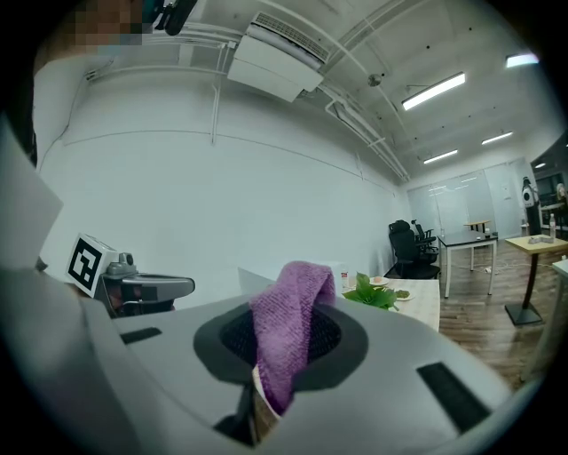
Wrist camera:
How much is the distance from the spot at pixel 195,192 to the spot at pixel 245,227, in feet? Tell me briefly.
It comes to 1.6 ft.

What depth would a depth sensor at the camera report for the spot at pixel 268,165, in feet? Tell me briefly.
Roughly 4.2 ft from the viewpoint.

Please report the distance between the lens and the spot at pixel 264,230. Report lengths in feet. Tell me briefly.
Roughly 3.8 ft.

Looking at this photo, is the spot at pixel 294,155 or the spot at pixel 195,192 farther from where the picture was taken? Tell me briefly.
I'd go with the spot at pixel 294,155.

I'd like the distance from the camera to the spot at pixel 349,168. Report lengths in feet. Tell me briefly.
7.2 ft from the camera.

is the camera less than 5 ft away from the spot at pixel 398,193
No.

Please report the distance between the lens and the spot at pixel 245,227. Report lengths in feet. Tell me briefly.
I'd estimate 3.5 ft.

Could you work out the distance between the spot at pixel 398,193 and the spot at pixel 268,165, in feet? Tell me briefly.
17.4 ft or so.

